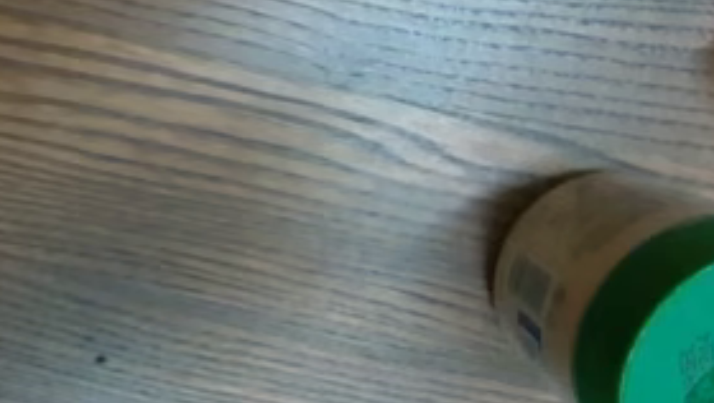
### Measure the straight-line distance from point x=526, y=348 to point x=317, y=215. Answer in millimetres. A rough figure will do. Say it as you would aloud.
Seventy-one millimetres.

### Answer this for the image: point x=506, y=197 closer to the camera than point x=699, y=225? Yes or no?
No.

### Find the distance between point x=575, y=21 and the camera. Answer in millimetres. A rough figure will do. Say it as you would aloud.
Two hundred fifty-three millimetres.

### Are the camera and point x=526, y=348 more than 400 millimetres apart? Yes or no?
No.

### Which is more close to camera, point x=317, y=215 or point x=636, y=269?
Point x=636, y=269.

